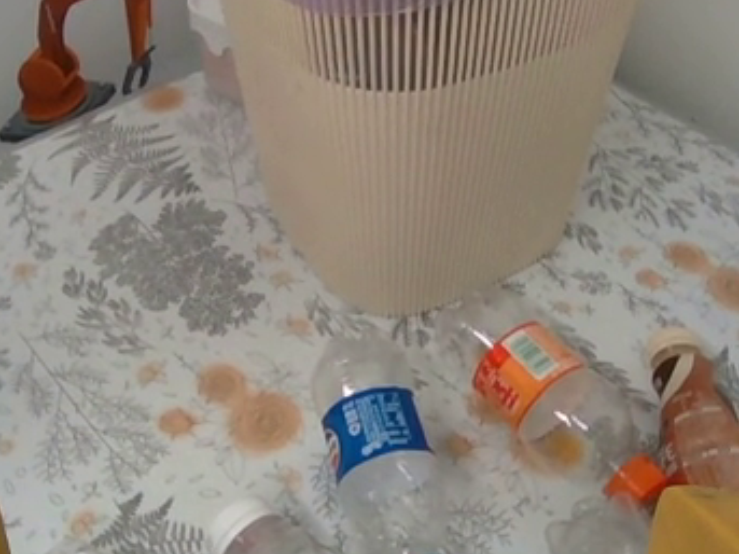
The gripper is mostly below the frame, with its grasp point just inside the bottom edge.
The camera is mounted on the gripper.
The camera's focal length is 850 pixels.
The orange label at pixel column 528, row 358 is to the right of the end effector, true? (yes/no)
Yes
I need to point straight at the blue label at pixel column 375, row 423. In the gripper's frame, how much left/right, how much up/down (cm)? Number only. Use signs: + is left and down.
(-2.8, 23.2)
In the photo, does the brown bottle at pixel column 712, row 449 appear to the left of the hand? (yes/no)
No
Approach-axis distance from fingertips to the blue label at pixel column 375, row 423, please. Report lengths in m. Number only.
0.299
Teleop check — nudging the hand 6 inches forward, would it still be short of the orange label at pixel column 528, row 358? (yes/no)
Yes
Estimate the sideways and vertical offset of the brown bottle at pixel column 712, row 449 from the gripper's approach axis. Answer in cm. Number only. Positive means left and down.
(-20.3, 23.1)
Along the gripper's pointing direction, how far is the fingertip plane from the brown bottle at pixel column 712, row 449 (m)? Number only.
0.276
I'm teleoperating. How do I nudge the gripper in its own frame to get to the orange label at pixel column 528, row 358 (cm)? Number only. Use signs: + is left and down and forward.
(-11.7, 21.4, 33.3)
